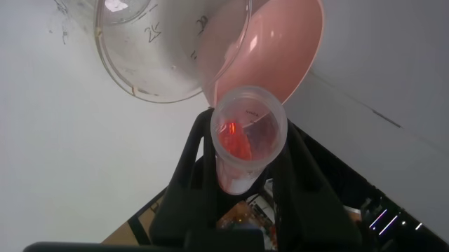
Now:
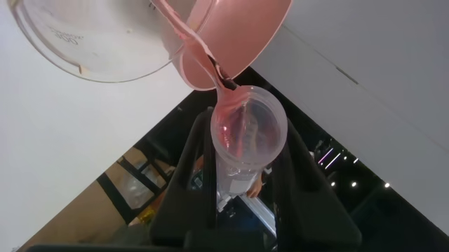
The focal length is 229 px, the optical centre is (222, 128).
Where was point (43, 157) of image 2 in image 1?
[87, 182]
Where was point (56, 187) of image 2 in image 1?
[92, 217]
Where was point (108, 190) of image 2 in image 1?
[137, 234]
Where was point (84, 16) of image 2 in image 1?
[139, 59]
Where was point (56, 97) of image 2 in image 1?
[107, 126]
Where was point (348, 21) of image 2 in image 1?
[379, 63]
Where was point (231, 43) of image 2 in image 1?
[263, 85]
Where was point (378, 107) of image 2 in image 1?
[428, 152]
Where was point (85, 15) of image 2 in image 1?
[140, 58]
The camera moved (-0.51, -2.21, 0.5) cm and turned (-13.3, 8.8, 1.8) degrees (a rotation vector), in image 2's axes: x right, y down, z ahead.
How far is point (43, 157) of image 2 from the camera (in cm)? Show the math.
Same point in image 1: (87, 182)
Lens distortion: small
Without the rotation = (87, 182) rotated by (13.3, -8.8, -1.8) degrees = (41, 136)
Shift in y = 136 − 157 = -21 px
Pixels from centre = 136 − 128 = 8 px
Depth = (focal length × move down − pixels from centre × move ahead) / shift = (229 × (-2.21) − 8 × 0.5) / (-21) = (-506.09 − 4) / (-21) = -510.09 / (-21) = 24.3 cm
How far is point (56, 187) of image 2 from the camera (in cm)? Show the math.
Same point in image 1: (92, 217)
Lens distortion: small
Without the rotation = (92, 217) rotated by (13.3, -8.8, -1.8) degrees = (54, 170)
Shift in y = 170 − 187 = -17 px
Pixels from centre = 170 − 128 = 42 px
Depth = (focal length × move down − pixels from centre × move ahead) / shift = (229 × (-2.21) − 42 × 0.5) / (-17) = (-506.09 − 21) / (-17) = -527.09 / (-17) = 31.0 cm
